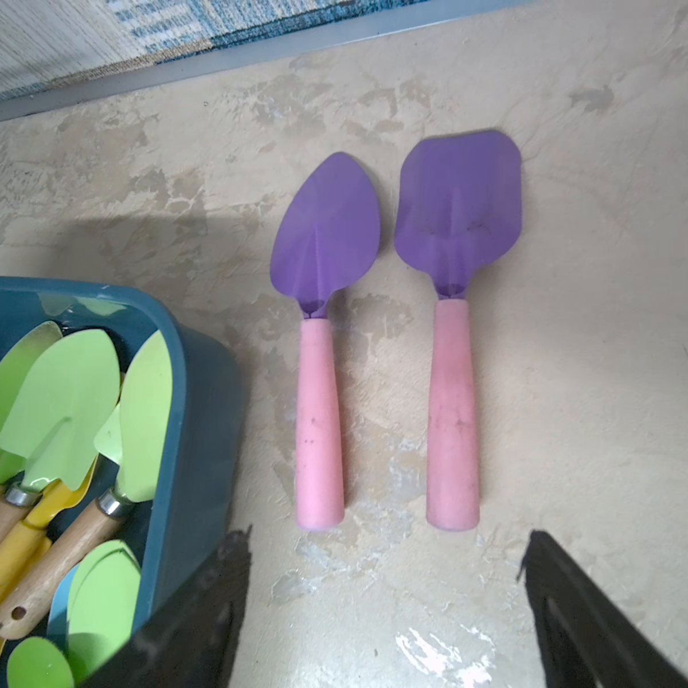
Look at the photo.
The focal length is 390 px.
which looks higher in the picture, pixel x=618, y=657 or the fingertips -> the fingertips
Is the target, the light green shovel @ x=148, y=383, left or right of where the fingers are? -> left
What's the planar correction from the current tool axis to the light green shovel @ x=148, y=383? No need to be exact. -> left by 15 cm / down by 4 cm
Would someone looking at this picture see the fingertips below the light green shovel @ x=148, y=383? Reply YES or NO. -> YES
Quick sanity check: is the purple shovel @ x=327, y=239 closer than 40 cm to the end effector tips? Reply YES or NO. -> YES
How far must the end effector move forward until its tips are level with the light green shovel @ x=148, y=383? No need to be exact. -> 14 cm
